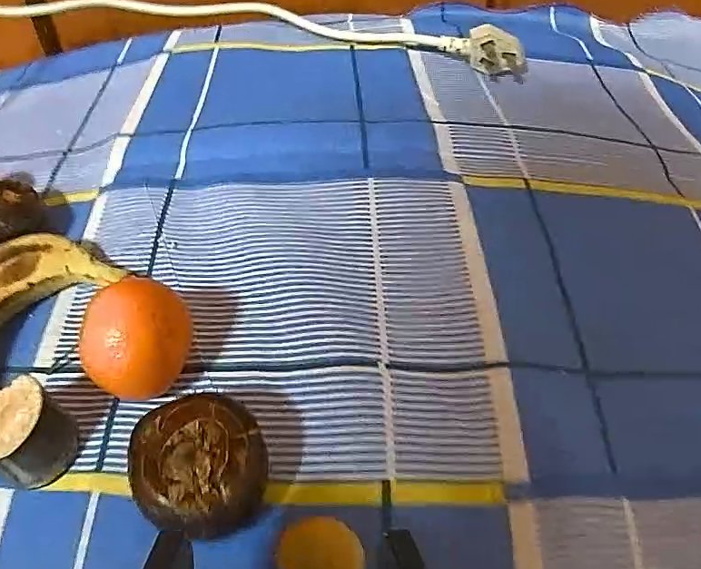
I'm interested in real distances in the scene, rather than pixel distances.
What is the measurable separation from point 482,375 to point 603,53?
1.083 feet

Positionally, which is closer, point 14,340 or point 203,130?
point 14,340

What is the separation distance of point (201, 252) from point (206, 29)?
24.5 centimetres

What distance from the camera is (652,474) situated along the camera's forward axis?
16.3cm

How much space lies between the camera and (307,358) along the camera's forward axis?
0.639 feet

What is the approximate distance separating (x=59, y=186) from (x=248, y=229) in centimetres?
12.1

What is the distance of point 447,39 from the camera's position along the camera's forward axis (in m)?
0.35

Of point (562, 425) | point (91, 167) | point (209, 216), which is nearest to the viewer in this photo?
point (562, 425)

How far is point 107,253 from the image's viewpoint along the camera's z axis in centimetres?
23.4

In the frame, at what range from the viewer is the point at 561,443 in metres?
0.17

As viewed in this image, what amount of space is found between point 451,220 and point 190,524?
16.8cm

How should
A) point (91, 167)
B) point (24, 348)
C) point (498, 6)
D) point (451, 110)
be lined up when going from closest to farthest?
point (24, 348) < point (91, 167) < point (451, 110) < point (498, 6)

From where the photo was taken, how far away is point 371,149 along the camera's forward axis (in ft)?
0.92

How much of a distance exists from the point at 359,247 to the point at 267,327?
5.5cm

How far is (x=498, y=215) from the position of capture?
248mm

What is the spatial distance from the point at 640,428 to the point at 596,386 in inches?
0.90

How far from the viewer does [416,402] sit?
0.18 meters

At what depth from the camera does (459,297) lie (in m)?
0.21

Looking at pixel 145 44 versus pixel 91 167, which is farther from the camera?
pixel 145 44

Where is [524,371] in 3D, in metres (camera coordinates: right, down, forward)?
(0.062, 0.029, 0.191)

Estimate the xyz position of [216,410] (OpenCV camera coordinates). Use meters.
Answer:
(-0.039, 0.036, 0.155)

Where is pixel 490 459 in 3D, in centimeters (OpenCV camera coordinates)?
(4.5, 5.4, 16.7)

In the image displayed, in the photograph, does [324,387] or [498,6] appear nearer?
[324,387]
